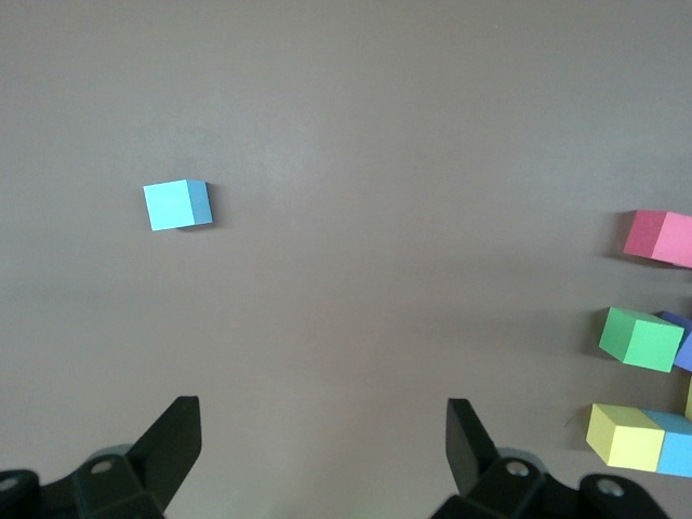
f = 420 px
<question>What's the range from the camera to pixel (x=293, y=421), in meters? Digits only.</question>
<answer>0.642</answer>
<question>In this photo, does pixel (x=64, y=436) lie less than 0.9 m from the point the shot was taken from? Write 1 for yes and 0 for no.</question>
<answer>1</answer>
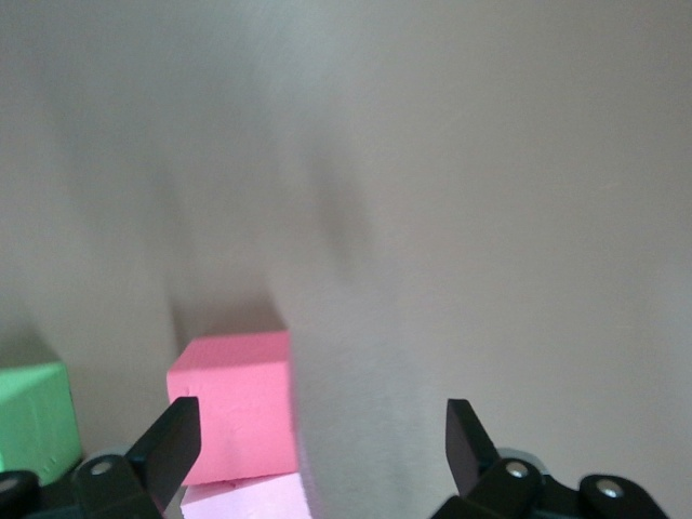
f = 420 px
<question>What's the range from the camera to pixel (x=253, y=303), in meters? Digits only.</question>
<answer>0.262</answer>
<question>In this photo, does pixel (x=261, y=338) lie less than 0.6 m from the point the shot was taken from? Write 1 for yes and 0 for no.</question>
<answer>1</answer>
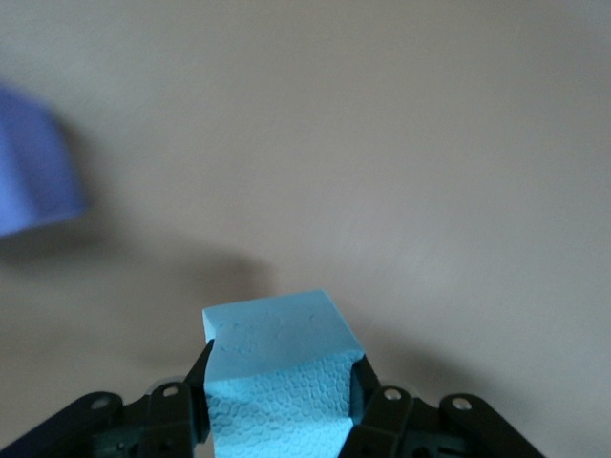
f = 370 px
<question>What's the range from the camera to pixel (x=431, y=95), in meters? Digits only.</question>
<answer>0.239</answer>
<question>In this photo, does pixel (x=570, y=436) lie less than 0.13 m from the point the shot was taken from? Write 1 for yes and 0 for no.</question>
<answer>0</answer>
